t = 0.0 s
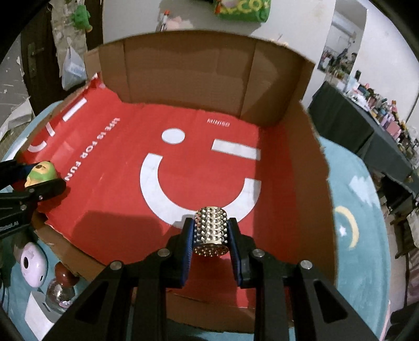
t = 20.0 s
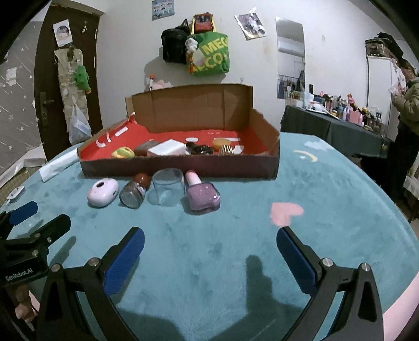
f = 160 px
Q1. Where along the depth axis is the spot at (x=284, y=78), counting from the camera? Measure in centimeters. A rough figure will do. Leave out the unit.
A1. 111

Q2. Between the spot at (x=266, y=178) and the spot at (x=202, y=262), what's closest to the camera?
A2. spot at (x=202, y=262)

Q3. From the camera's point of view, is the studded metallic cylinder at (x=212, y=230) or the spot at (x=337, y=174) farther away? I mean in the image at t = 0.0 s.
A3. spot at (x=337, y=174)

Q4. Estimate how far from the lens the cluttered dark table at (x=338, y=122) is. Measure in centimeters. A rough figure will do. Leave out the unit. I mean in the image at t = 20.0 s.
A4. 70

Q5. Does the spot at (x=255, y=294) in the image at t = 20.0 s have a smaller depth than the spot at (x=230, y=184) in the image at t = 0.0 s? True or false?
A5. true

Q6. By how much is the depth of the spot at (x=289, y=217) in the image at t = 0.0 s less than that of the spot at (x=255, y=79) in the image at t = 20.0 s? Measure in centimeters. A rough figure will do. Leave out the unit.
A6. 101

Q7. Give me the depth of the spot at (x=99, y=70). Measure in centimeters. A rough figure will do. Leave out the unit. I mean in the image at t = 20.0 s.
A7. 103

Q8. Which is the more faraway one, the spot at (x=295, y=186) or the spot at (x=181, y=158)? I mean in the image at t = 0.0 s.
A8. spot at (x=181, y=158)

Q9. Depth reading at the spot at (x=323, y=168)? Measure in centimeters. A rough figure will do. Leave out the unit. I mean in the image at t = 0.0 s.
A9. 10

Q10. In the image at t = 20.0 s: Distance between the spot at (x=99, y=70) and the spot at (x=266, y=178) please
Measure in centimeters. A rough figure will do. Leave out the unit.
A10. 183

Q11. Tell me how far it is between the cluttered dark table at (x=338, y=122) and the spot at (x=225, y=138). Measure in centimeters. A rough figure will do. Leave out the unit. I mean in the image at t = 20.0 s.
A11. 84

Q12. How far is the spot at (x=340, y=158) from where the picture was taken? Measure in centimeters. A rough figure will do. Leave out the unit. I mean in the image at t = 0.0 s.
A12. 25

